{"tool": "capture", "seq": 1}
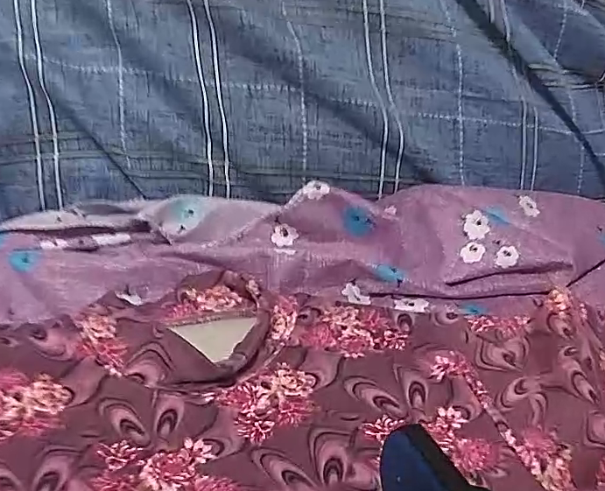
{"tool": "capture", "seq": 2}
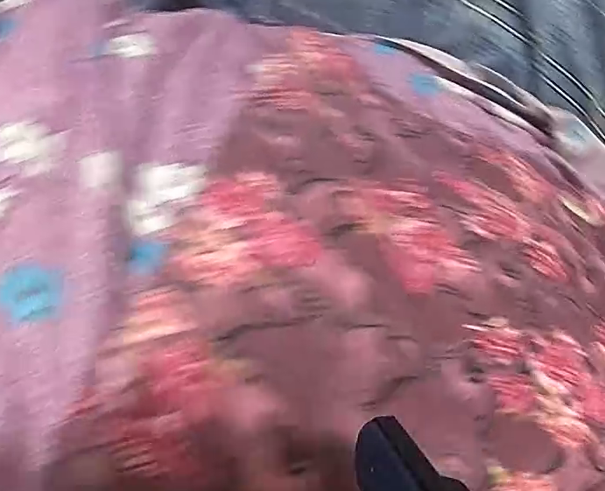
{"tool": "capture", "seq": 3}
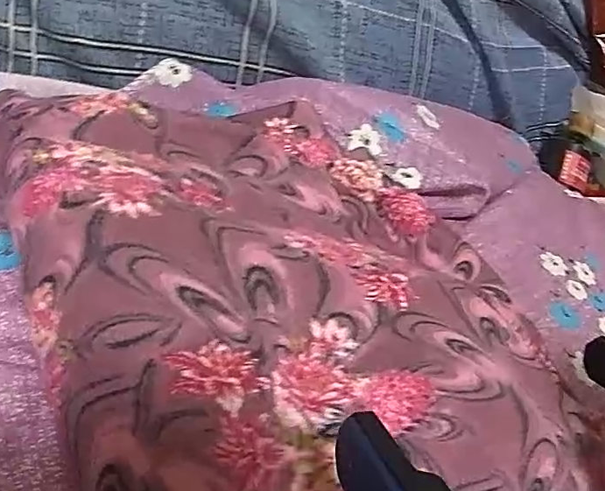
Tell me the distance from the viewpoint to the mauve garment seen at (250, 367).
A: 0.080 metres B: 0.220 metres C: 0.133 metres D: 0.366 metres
C

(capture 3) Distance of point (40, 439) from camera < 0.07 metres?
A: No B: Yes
A

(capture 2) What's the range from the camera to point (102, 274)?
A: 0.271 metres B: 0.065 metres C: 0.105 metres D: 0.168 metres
D

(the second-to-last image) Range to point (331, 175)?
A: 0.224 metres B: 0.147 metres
A

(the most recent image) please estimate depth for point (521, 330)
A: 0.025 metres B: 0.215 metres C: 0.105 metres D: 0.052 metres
B

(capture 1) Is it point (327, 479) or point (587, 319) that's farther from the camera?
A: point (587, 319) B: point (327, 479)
A

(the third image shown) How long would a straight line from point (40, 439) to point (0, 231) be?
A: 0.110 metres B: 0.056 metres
A

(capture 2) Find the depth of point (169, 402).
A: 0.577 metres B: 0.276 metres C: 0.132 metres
C

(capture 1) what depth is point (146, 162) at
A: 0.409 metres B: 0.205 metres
A

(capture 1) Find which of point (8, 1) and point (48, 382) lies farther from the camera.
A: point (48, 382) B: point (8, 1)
B

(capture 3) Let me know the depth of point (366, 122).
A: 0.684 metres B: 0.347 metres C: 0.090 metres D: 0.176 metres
B

